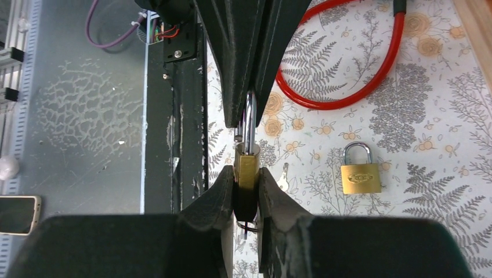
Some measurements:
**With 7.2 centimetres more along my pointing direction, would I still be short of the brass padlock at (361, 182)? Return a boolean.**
true

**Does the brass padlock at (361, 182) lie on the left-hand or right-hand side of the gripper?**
right

